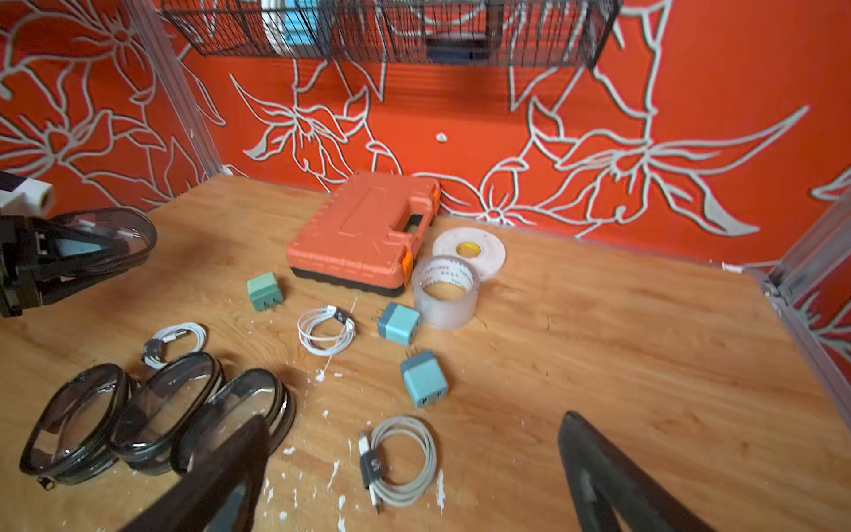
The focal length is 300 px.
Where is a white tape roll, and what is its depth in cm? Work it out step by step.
Location: (474, 239)
Endpoints: (442, 233), (502, 266)
Size in the image = sqrt((502 - 442)**2 + (266 - 233)**2) = 68 px
Actual size ~ 12.2 cm
Depth = focal length * actual size / size in the image = 300 * 12.2 / 68 = 53.8 cm
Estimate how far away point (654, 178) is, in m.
0.495
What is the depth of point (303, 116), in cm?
63.7
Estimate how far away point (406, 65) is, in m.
0.517
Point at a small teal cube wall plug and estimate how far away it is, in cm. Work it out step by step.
Location: (264, 291)
Endpoints: (258, 277), (270, 307)
Size in the image = sqrt((270 - 258)**2 + (307 - 277)**2) = 32 px
Actual size ~ 4.8 cm
Depth = focal length * actual size / size in the image = 300 * 4.8 / 32 = 45.0 cm
